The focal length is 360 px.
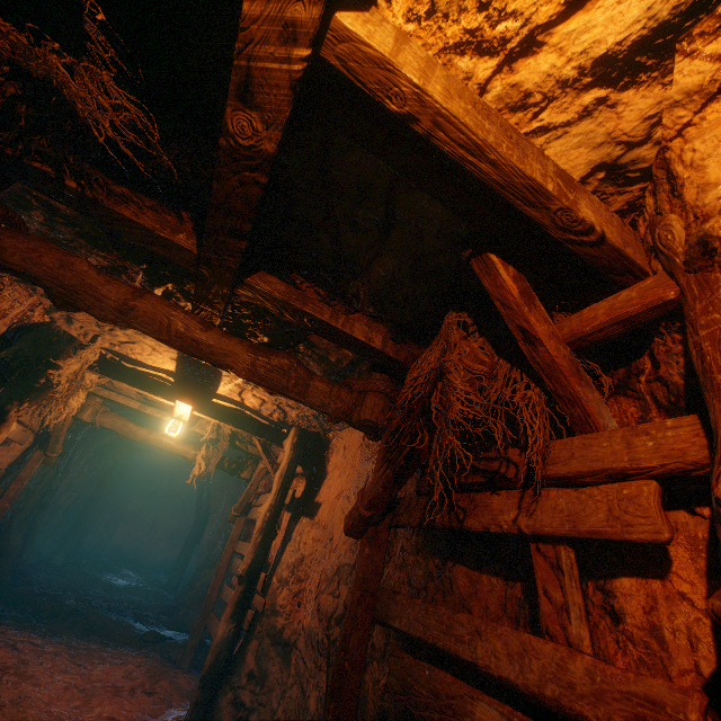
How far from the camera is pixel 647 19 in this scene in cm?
138

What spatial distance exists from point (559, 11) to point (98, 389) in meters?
8.96

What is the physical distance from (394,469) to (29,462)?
7948mm

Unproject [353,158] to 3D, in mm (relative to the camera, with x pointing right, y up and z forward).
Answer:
(-43, 1184, 2111)

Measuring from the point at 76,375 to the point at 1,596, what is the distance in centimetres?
665

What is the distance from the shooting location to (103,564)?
48.2 feet

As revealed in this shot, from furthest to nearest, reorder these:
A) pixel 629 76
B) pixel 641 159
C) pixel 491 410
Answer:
pixel 491 410, pixel 641 159, pixel 629 76

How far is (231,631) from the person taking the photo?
5281 millimetres

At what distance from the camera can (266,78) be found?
151 centimetres

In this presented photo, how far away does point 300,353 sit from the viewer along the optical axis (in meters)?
4.37

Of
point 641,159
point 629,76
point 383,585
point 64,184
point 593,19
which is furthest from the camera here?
point 383,585

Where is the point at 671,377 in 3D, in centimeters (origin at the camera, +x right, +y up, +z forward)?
(157, -9, 182)

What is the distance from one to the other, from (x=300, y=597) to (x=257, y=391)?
309cm

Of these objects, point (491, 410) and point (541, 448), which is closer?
point (541, 448)

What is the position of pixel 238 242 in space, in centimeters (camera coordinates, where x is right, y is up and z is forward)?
(-81, 78, 239)

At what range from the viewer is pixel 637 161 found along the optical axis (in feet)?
5.86

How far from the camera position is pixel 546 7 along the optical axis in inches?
54.4

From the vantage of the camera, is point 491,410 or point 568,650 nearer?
point 568,650

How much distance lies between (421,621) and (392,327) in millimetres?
2412

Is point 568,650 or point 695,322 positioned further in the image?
point 568,650

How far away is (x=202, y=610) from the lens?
732 cm

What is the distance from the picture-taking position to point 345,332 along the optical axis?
10.5ft

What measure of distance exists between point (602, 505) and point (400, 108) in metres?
2.03
